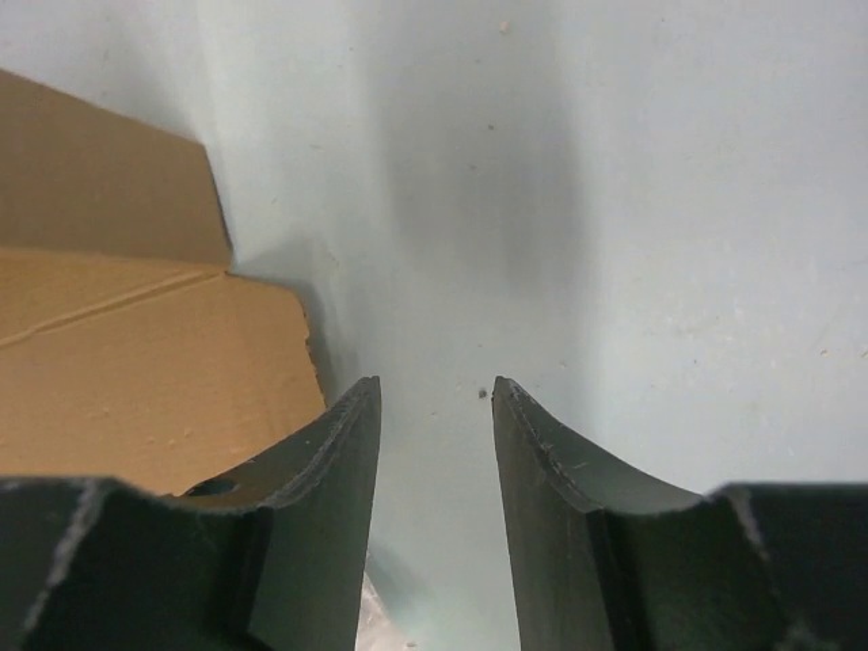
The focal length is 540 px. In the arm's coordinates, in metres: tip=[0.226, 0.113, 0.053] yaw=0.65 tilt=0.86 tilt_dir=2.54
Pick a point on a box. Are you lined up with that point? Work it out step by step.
Box: at (155, 366)
Going straight down, the gripper lands at: (472, 354)
Offset right in the picture ≈ -0.139 m
Offset up in the picture ≈ -0.011 m
Picture right, in the arm's axes = (cos(yaw), sin(yaw)) = (cos(0.65), sin(0.65)) = (0.796, 0.605)
Picture up, in the arm's axes = (-sin(yaw), cos(yaw)) = (-0.605, 0.796)
Move = offset right · picture right + offset up · picture up = -0.139 · (0.796, 0.605) + (-0.011) · (-0.605, 0.796) = (-0.104, -0.093) m
New position = tip + move = (0.226, 0.113) + (-0.104, -0.093) = (0.122, 0.020) m
Length of the move = √((-0.104)² + (-0.093)²) = 0.140 m
Lined up (within 0.02 m)? 0.140 ≥ 0.02, so no
